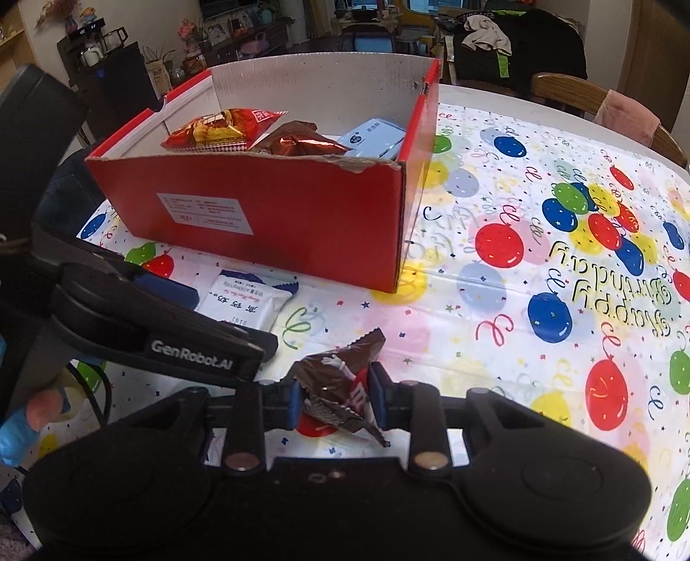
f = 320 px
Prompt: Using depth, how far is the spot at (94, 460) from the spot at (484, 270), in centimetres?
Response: about 24.7 centimetres

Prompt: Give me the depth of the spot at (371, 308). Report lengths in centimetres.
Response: about 21.5 centimetres

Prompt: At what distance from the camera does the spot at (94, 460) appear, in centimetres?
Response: about 4.5 centimetres

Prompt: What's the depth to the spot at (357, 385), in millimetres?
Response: about 134 millimetres

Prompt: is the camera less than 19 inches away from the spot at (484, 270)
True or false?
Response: true

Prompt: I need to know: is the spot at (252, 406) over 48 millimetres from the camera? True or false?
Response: true

